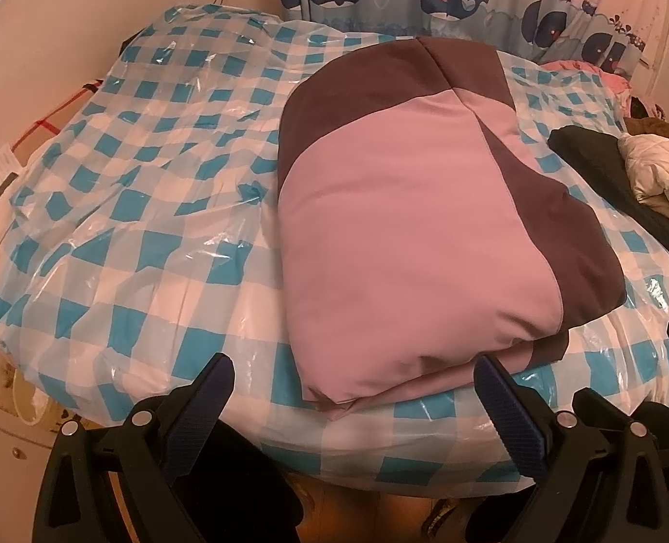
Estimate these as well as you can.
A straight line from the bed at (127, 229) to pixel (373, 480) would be 42 cm long.
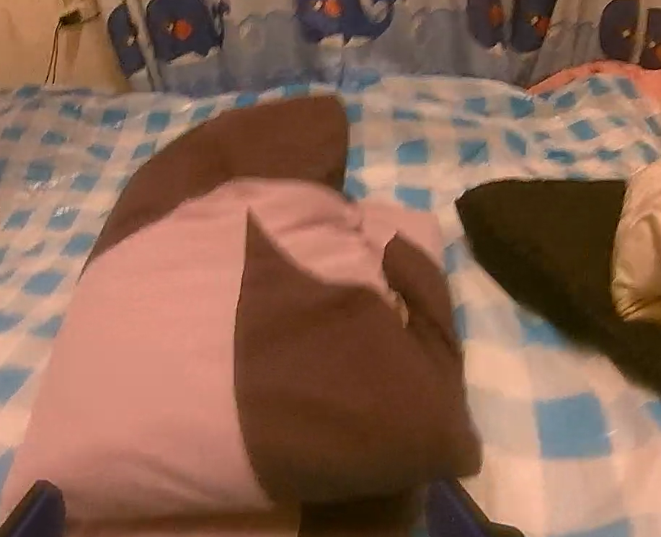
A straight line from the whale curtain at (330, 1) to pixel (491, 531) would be 109 cm long.
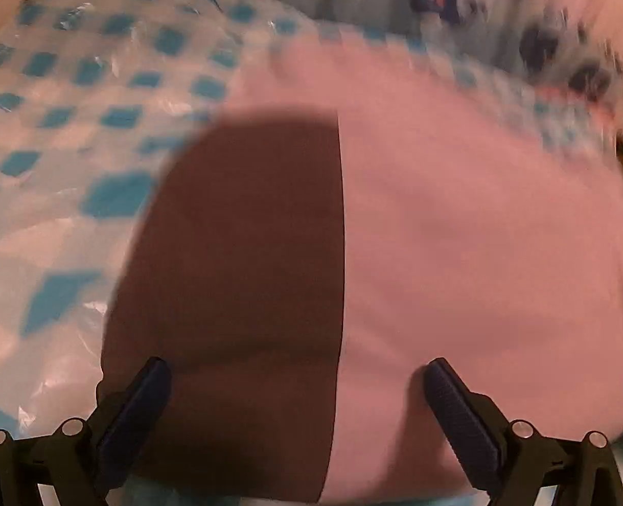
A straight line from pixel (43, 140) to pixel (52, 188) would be 16 cm long.
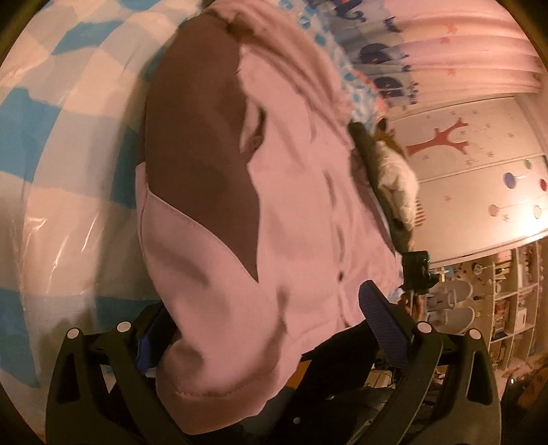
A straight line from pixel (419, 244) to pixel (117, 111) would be 170 cm long.
